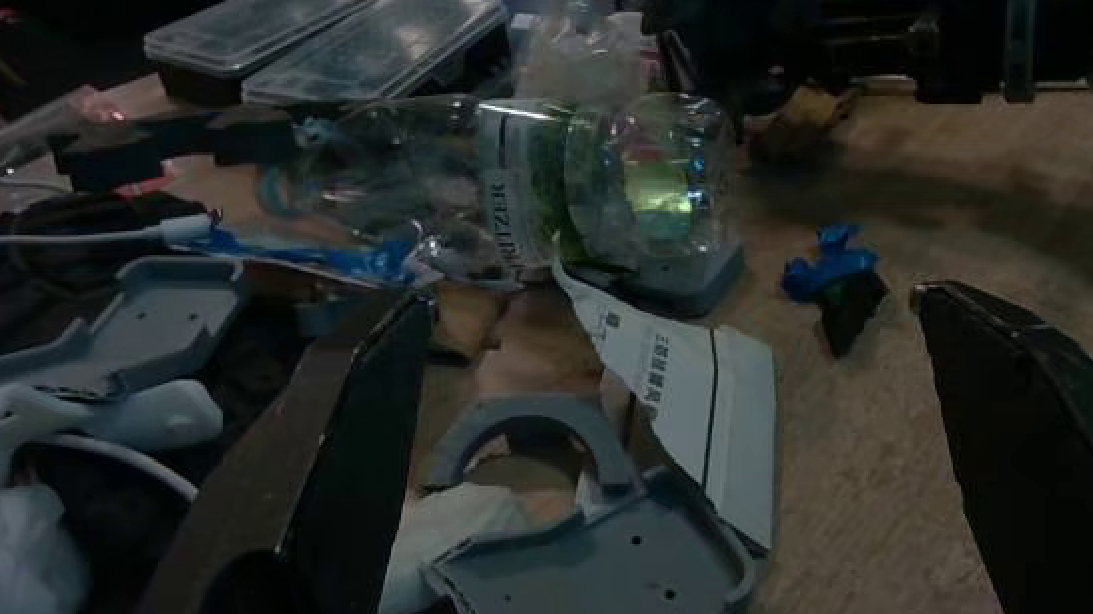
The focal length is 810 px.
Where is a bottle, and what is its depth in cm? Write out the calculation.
Position in the image: (490, 183)
Opposite edges: (507, 101), (507, 277)
Size in pixels = 277 − 101 = 176 px
Physical size ≈ 7.2 cm
Distance from the camera = focal length × physical size ÷ size in pixels = 810 × 7.2 ÷ 176 = 33.1 cm
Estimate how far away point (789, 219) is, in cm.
37.1
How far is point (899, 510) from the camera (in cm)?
24.4
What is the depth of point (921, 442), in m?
0.265
